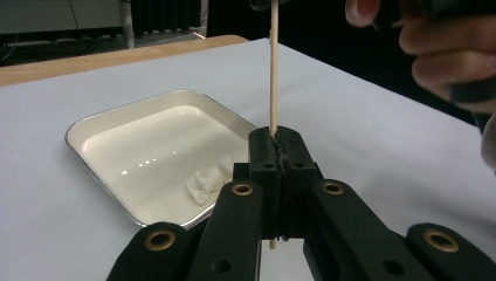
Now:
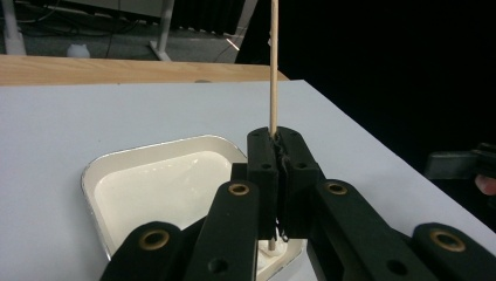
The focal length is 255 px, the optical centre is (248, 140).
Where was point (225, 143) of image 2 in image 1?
[196, 96]
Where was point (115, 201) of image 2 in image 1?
[102, 155]
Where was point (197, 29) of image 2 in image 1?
[162, 31]
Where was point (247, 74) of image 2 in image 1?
[210, 44]
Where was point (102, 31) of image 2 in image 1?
[69, 55]
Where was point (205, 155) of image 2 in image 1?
[178, 109]
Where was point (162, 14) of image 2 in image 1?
[122, 23]
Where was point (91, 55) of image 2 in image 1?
hidden
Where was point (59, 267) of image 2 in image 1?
[64, 206]
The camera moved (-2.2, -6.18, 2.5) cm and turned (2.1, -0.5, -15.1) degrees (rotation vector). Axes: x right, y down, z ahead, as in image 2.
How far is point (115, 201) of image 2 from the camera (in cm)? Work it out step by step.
In image 1: (102, 155)
Lens distortion: small
With the camera's turn undone = (102, 155) rotated by (-2.1, 0.5, 15.1) degrees = (105, 126)
Shift in y = 126 − 201 = -75 px
Pixels from centre = 126 − 140 = -14 px
Depth = (focal length × move down − pixels from centre × move ahead) / shift = (255 × (-6.18) − (-14) × 2.5) / (-75) = (-1575.9 − (-35)) / (-75) = -1540.9 / (-75) = 20.5 cm
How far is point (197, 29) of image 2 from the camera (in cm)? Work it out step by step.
In image 1: (162, 31)
Lens distortion: small
With the camera's turn undone = (162, 31) rotated by (-2.1, 0.5, 15.1) degrees = (195, 24)
Shift in y = 24 − 29 = -5 px, too small to triangulate
Depth by eye ≈ 222.1 cm
